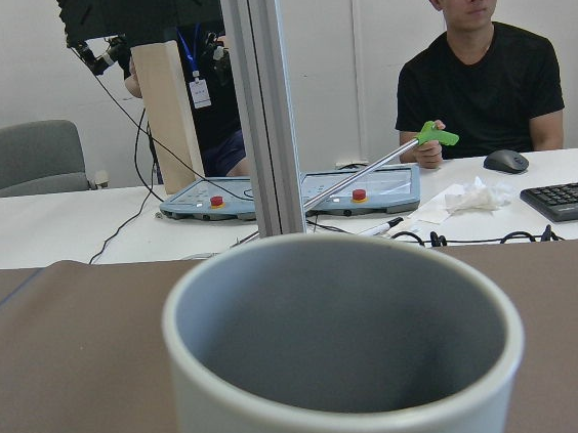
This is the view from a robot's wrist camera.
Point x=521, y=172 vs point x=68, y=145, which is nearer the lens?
Point x=521, y=172
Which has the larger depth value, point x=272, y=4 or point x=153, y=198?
Point x=153, y=198
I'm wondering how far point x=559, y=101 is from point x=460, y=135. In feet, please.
0.9 ft
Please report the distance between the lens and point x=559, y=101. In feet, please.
4.6 ft
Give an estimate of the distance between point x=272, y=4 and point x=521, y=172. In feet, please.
2.8 ft
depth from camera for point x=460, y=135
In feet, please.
4.8 ft
